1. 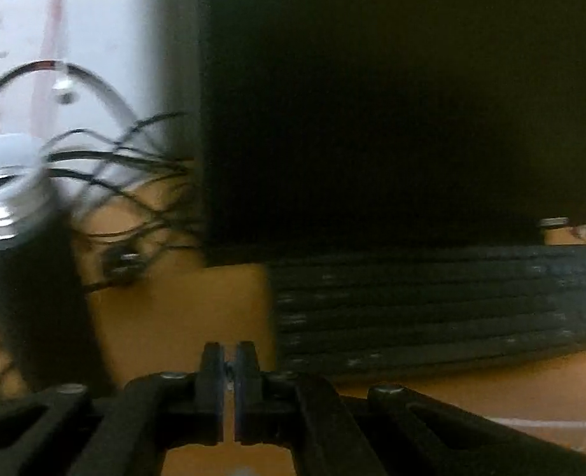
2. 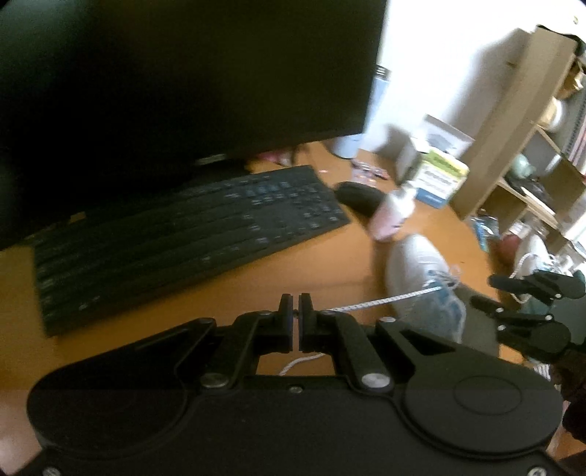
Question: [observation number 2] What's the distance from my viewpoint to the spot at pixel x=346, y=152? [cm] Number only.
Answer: 55.8

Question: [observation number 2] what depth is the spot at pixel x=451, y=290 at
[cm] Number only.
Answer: 26.4

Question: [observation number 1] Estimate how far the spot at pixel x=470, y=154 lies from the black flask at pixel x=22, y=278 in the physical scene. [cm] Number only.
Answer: 29.1

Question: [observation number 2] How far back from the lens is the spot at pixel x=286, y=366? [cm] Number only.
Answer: 26.0

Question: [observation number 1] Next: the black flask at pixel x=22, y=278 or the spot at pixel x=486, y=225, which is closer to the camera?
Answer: black flask at pixel x=22, y=278

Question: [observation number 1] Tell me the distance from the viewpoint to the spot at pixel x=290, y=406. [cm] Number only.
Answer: 9.7

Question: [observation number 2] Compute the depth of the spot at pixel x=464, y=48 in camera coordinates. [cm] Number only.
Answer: 41.2

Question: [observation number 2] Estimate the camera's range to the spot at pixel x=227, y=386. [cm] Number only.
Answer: 5.6

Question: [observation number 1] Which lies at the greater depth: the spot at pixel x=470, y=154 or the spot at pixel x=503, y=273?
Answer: spot at pixel x=503, y=273

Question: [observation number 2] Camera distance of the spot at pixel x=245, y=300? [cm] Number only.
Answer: 29.9

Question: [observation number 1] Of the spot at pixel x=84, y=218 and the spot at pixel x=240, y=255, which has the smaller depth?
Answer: spot at pixel x=240, y=255

